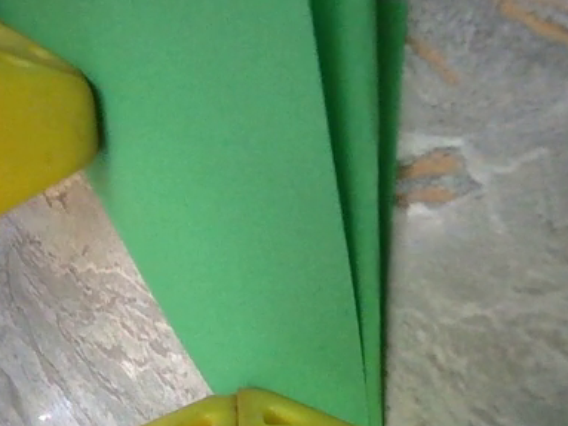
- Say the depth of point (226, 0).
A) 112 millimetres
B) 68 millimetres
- B
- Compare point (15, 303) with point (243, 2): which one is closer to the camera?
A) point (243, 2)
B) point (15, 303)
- A
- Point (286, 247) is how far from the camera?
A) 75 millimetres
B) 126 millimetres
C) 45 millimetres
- A
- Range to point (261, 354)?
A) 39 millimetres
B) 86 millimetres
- B
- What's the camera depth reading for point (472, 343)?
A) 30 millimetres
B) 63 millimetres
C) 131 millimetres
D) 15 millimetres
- B
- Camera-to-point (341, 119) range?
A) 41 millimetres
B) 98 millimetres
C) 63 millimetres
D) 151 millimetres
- C
